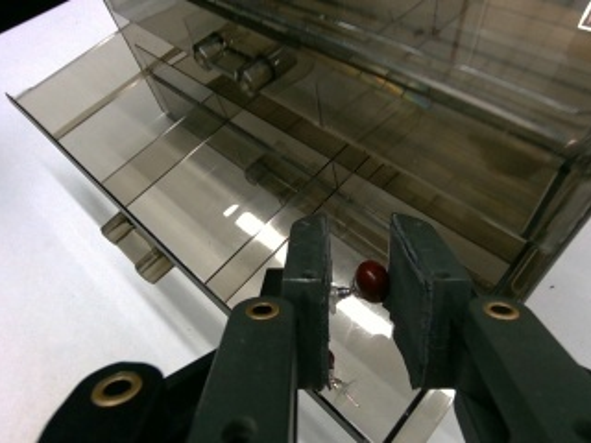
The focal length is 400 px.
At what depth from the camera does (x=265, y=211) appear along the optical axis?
0.214 m

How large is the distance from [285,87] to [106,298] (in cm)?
13.6

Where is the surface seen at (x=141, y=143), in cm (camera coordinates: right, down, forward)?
(-9.7, -5.0, 26.0)

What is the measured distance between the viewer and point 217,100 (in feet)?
0.640

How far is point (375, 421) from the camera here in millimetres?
148

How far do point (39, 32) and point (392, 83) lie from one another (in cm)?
39.3

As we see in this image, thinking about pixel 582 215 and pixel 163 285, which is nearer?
pixel 582 215

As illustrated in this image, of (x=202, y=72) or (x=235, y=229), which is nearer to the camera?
(x=202, y=72)

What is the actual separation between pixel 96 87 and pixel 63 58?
0.158m

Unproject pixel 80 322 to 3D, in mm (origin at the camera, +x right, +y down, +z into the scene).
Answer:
(-100, 47, 195)

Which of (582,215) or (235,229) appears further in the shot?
(235,229)

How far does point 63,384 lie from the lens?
0.585ft

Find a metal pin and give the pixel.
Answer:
[372, 277]

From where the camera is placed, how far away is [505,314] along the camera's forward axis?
6.7 centimetres

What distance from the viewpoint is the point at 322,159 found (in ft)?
0.522

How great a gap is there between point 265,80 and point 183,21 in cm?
5.3

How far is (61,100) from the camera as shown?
21.1 cm

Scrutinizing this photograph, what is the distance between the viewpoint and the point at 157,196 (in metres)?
0.234
